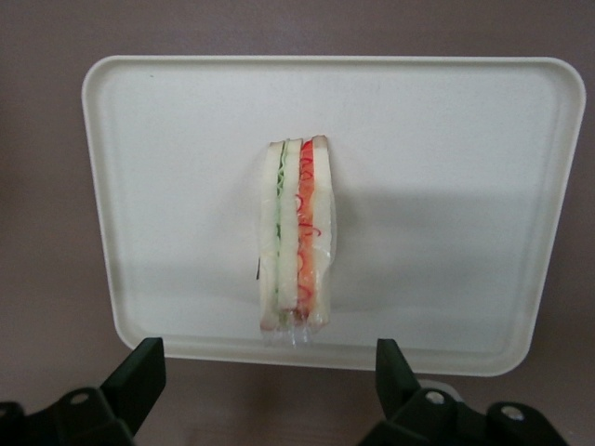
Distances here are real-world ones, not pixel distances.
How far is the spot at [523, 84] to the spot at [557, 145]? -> ~5.4 cm
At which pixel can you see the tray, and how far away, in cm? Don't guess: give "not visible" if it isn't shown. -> [446, 186], 29.1 cm
